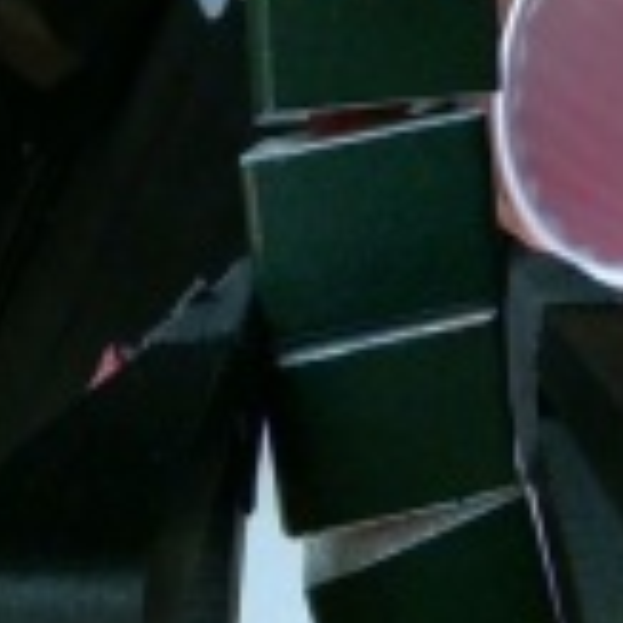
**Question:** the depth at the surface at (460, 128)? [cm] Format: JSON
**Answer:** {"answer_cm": 12.6}

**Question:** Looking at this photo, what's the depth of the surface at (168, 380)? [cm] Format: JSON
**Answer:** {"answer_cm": 10.3}

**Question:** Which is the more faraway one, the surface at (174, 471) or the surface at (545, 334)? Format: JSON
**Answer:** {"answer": "surface at (545, 334)"}

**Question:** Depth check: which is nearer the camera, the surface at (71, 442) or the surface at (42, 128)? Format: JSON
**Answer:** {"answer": "surface at (71, 442)"}

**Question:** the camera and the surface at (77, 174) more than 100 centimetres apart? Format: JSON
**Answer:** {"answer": false}

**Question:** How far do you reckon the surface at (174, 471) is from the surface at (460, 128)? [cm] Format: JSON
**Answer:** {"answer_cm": 6.1}

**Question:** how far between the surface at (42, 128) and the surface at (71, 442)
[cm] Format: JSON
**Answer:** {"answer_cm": 59.9}

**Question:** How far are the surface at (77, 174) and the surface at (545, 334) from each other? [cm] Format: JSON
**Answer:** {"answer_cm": 57.8}

